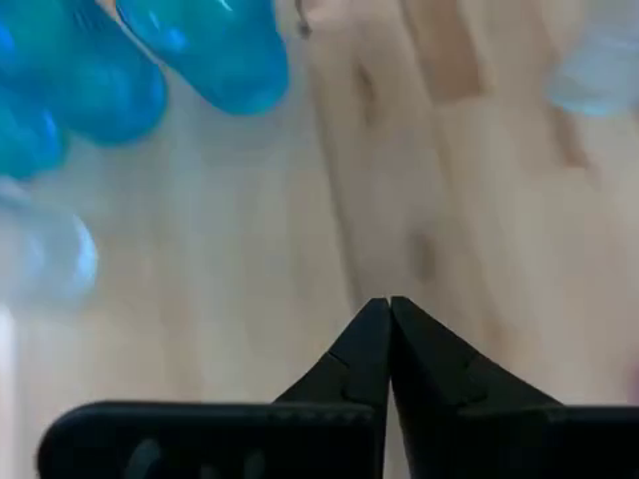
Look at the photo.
Depth check: which is nearer the camera, point (13, 427) or point (606, 47)?
Should be point (606, 47).
Which of point (56, 69) and point (56, 374) is at the greater distance from the camera?
I'd go with point (56, 374).
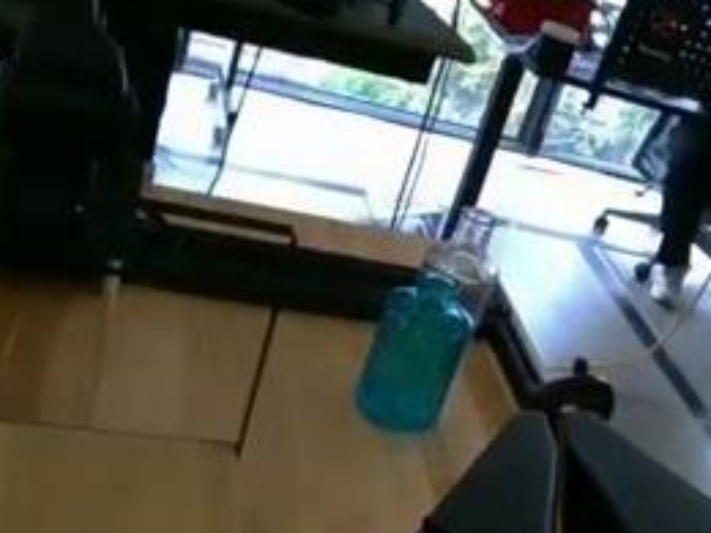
Depth check: which is nearer the camera, point (108, 146) or point (709, 315)?
Should be point (108, 146).
Which of point (597, 127) and point (192, 321) is at the greater distance from the camera?
I'd go with point (597, 127).
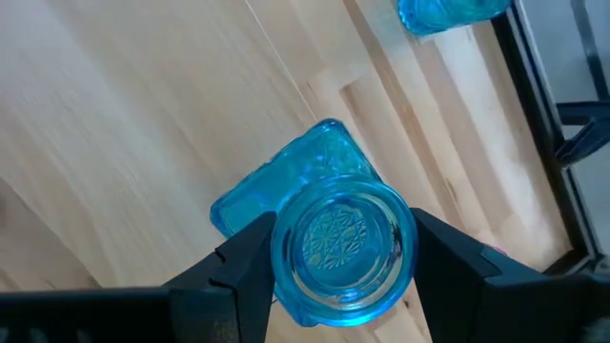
Depth check: which is nearer the camera, point (305, 259) or point (589, 217)?
Should be point (305, 259).
Which of point (559, 266) and point (124, 188) is at the greater distance from the camera?
I'd go with point (559, 266).
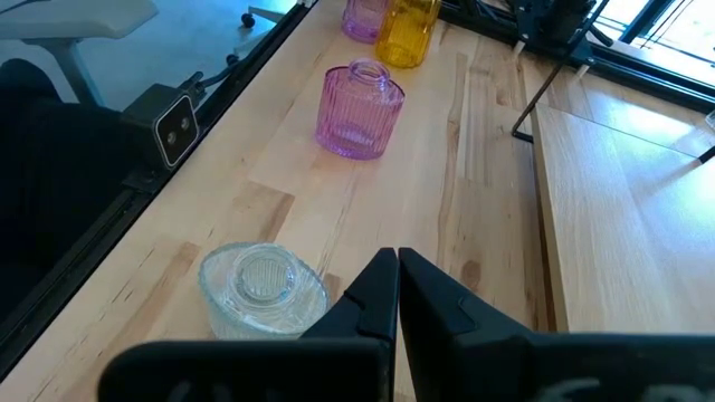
Depth check: which is nearer the camera, point (237, 257) or point (6, 281)?
Should be point (237, 257).
Which of point (245, 299) and point (573, 313) is at the greater distance from the camera?
I'd go with point (573, 313).
